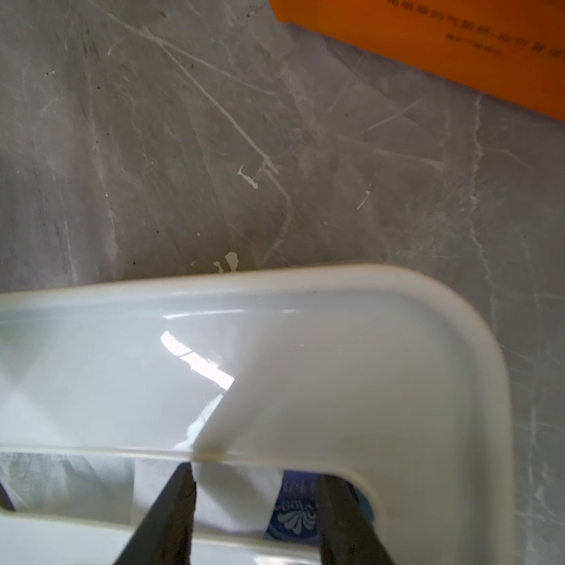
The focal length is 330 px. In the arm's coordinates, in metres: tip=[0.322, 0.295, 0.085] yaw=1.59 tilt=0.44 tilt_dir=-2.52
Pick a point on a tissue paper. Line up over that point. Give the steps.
Tissue paper: pixel (232, 498)
Where the gripper would land: (256, 466)
Gap right in the picture ≈ -0.008 m
Gap up in the picture ≈ -0.013 m
Picture right, in the arm's axes = (cos(yaw), sin(yaw)) = (cos(1.59), sin(1.59)) = (-0.019, 1.000)
Picture up, in the arm's axes = (-sin(yaw), cos(yaw)) = (-1.000, -0.019)
Move = gap right · picture right + gap up · picture up = -0.008 · (-0.019, 1.000) + (-0.013) · (-1.000, -0.019) = (0.013, -0.008) m
Target = tip + move = (0.322, 0.295) + (0.013, -0.008) = (0.335, 0.287) m
Length of the move = √(0.013² + (-0.008)²) = 0.015 m
Already lined up (within 0.02 m)? 0.015 < 0.02, so yes
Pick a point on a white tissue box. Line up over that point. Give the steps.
White tissue box: pixel (125, 365)
Where the gripper would land: (256, 466)
Gap right in the picture ≈ -0.042 m
Gap up in the picture ≈ 0.028 m
Picture right, in the arm's axes = (cos(yaw), sin(yaw)) = (cos(1.59), sin(1.59)) = (-0.019, 1.000)
Picture up, in the arm's axes = (-sin(yaw), cos(yaw)) = (-1.000, -0.019)
Move = gap right · picture right + gap up · picture up = -0.042 · (-0.019, 1.000) + 0.028 · (-1.000, -0.019) = (-0.027, -0.043) m
Target = tip + move = (0.322, 0.295) + (-0.027, -0.043) = (0.295, 0.252) m
Length of the move = √((-0.027)² + (-0.043)²) = 0.051 m
Already lined up (within 0.02 m)? 0.051 ≥ 0.02, so no
